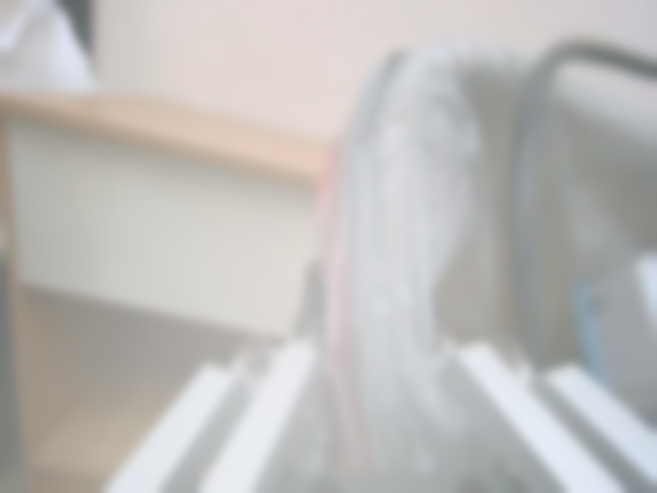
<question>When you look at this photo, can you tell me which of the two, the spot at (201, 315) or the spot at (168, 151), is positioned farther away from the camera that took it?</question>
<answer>the spot at (201, 315)</answer>
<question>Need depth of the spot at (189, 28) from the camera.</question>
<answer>around 63.4 cm</answer>
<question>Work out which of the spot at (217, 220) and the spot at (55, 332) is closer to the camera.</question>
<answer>the spot at (217, 220)</answer>
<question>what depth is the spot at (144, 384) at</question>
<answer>around 63.5 cm</answer>
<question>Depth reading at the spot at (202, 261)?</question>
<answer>around 37.2 cm</answer>
